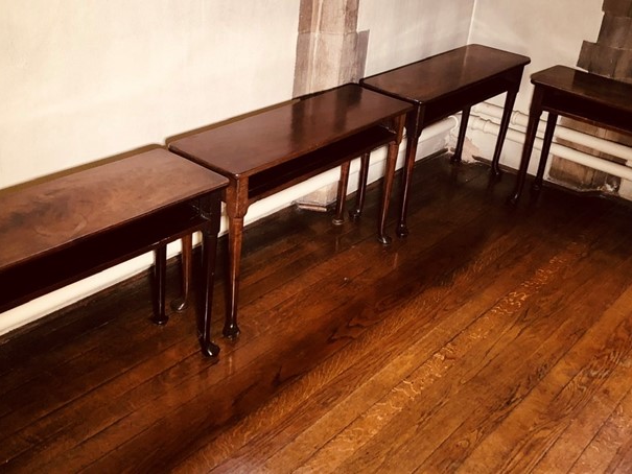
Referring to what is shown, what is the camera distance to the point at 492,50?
454 cm

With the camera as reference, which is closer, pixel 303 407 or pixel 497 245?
pixel 303 407

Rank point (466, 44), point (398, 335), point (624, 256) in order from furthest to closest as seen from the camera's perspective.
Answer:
point (466, 44), point (624, 256), point (398, 335)

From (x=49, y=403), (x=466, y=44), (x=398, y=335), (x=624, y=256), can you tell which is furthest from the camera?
(x=466, y=44)

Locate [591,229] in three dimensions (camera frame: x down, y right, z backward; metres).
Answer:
(-0.04, 1.51, -4.21)

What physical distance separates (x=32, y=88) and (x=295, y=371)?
139 centimetres

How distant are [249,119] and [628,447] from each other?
192 centimetres

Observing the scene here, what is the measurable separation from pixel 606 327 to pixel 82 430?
2.22m

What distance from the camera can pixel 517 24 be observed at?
15.1 feet

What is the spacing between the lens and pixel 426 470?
256 centimetres

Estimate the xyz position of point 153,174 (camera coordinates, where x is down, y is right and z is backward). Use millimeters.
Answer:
(-214, -562, -2648)

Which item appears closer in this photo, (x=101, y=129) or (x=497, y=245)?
(x=101, y=129)

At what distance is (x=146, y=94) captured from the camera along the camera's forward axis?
3.02 meters

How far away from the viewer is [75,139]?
2851 millimetres

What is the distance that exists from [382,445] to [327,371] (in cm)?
42

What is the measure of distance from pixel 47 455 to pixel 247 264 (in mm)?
1364

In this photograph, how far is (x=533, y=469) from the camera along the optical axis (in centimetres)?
260

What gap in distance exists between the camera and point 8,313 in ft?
8.96

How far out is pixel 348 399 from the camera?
9.28ft

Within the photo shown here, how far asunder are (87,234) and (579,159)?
10.4 feet

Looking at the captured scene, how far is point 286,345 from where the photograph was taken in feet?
10.1

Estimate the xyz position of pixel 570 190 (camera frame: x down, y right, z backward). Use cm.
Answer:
(-28, 155, -467)

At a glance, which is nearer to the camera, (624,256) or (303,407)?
(303,407)
